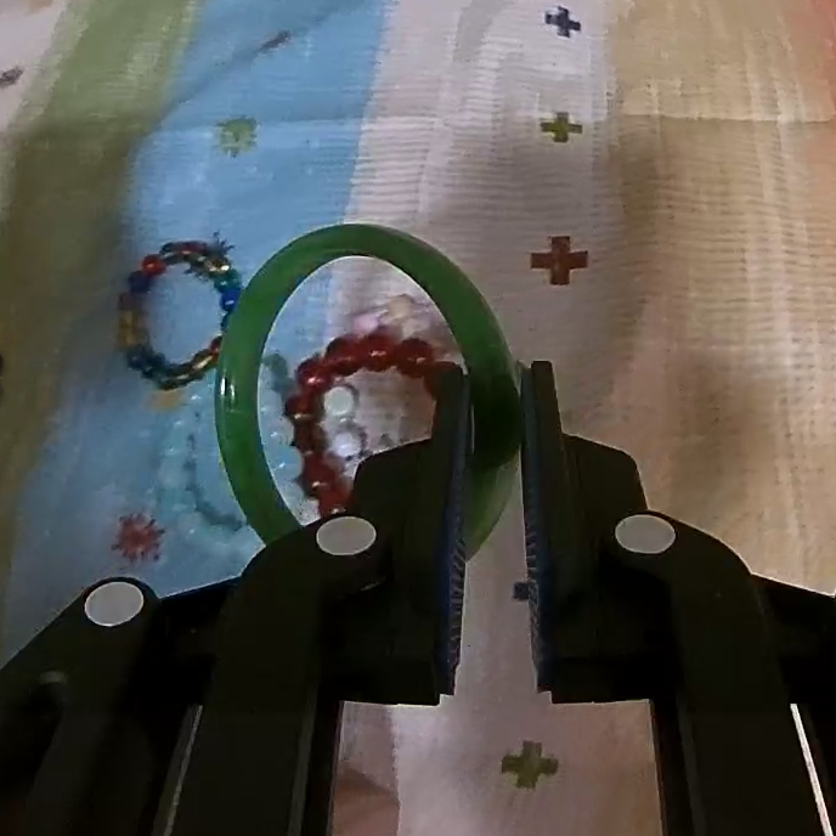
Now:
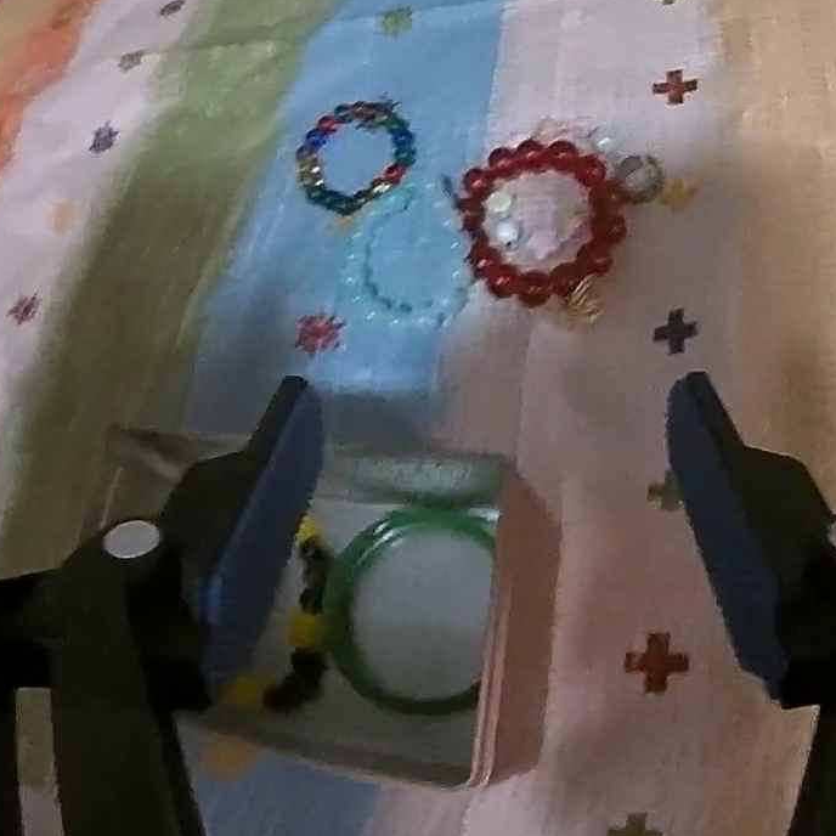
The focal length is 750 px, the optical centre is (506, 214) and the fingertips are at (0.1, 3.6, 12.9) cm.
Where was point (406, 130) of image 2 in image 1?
[238, 287]
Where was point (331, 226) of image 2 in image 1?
[152, 402]
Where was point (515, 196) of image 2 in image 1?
[358, 393]
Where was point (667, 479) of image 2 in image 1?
[524, 752]
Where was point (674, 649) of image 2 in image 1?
out of view
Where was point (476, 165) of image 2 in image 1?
[314, 353]
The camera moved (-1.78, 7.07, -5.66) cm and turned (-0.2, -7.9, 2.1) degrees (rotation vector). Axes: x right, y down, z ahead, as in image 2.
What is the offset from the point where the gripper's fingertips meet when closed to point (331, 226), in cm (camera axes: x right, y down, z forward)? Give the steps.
In image 1: (152, 402)
Lens distortion: too large to triangulate
Depth by eye: about 32.7 cm
Right of the camera: about -7.8 cm
Down from the camera: about 0.5 cm
From the fingertips = (right, down, depth) - fingertips = (-7.8, 0.5, 32.7) - (0.1, 3.6, 12.9) = (-7.9, -3.1, 19.8) cm
Is that point where the fingertips would close? no
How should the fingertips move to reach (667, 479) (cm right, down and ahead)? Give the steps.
In image 1: (524, 752)
Lens distortion: too large to triangulate
Depth by eye: about 23.2 cm
Right of the camera: about 5.3 cm
Down from the camera: about 8.7 cm
From the fingertips = (right, down, depth) - fingertips = (5.3, 8.7, 23.2) - (0.1, 3.6, 12.9) = (5.2, 5.1, 10.3) cm
Is that point where the fingertips would close? no
